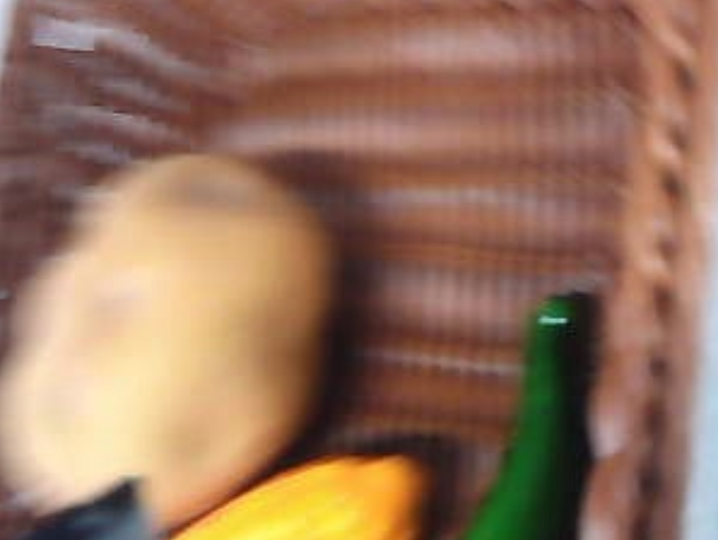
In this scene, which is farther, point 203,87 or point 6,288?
point 203,87

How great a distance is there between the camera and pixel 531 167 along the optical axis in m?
0.26

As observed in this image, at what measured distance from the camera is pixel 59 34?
0.944ft

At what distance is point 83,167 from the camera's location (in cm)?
29.2

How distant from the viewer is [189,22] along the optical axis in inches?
12.00

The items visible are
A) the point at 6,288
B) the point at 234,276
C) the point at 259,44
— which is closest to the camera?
the point at 234,276

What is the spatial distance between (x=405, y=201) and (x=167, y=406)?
0.270 feet

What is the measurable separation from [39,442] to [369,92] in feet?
0.39

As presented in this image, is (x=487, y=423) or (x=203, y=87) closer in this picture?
(x=487, y=423)

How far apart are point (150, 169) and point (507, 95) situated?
8.7 cm

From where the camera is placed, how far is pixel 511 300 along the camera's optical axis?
0.838 feet

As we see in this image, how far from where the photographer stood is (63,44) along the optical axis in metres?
0.29

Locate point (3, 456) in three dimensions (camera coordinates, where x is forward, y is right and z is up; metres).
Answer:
(0.281, -0.089, -0.047)

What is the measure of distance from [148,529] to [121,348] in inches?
4.92

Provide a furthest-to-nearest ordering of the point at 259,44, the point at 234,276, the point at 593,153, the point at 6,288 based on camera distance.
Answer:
the point at 259,44 → the point at 6,288 → the point at 593,153 → the point at 234,276

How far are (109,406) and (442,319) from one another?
0.08 m

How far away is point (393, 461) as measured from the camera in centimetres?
23.7

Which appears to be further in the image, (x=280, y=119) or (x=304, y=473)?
(x=280, y=119)

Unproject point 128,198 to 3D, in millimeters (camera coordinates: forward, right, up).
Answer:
(242, -50, 15)

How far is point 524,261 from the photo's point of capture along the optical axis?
0.839 feet

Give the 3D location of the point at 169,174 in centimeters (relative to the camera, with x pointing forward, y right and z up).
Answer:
(24.3, -4.1, 2.1)

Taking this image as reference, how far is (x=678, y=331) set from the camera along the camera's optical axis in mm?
191

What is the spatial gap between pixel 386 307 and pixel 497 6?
0.263 feet
